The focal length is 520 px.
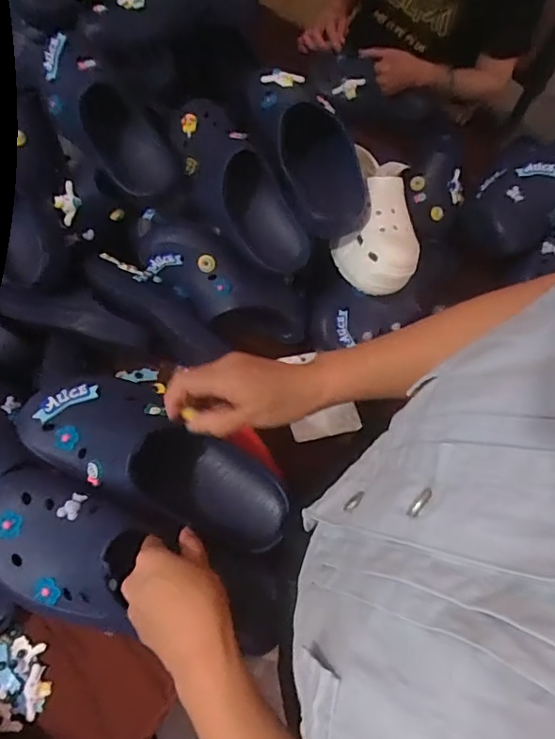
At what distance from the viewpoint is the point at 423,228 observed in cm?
90.2

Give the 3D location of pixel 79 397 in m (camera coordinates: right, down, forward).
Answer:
(-0.199, 0.028, 0.526)

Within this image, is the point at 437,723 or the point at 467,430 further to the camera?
the point at 467,430

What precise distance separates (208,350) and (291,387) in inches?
15.58

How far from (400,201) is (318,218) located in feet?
0.436

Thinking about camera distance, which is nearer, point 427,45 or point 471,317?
point 471,317

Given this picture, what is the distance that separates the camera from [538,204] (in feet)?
2.796

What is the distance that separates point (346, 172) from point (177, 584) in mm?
570

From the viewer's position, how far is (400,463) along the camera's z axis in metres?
0.266

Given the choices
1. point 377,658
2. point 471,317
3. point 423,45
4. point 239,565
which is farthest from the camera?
point 423,45

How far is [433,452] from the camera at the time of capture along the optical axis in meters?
0.241

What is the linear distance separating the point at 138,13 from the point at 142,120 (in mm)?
217

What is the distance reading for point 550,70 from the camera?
1.231 m

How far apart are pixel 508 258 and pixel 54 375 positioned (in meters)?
0.777

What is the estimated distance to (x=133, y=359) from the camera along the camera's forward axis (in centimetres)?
83.6

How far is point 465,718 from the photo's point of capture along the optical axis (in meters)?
0.163

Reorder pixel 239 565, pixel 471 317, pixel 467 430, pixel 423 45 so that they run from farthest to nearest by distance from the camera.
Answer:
pixel 423 45 > pixel 239 565 > pixel 471 317 > pixel 467 430

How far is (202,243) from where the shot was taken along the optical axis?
763mm

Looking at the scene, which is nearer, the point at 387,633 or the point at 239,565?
the point at 387,633

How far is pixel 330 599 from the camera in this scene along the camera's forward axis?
26.1cm

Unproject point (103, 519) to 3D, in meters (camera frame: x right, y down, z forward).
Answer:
(-0.156, 0.135, 0.470)

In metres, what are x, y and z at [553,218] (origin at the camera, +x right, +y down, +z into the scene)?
(0.456, -0.249, 0.863)

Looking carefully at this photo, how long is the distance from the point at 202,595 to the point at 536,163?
0.848 meters
